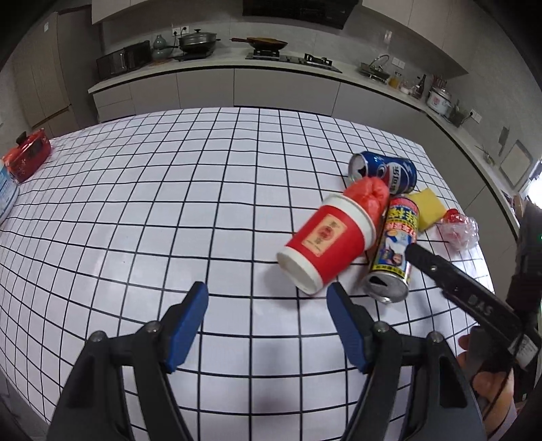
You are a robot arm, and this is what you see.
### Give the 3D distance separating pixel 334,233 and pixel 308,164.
about 18.0 cm

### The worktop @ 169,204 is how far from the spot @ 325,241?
about 19.9 cm

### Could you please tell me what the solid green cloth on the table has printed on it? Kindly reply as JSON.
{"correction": "The table covering is not solid green; it is white with a grid of dark lines."}

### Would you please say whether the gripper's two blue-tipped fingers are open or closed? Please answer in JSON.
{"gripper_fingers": "open"}

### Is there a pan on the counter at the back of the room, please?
Yes, there is a pan on the back counter.

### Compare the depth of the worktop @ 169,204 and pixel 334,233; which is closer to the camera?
pixel 334,233

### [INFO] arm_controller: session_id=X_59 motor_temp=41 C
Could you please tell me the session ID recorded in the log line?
It is X_59.

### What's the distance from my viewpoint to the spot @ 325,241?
about 17.1 cm

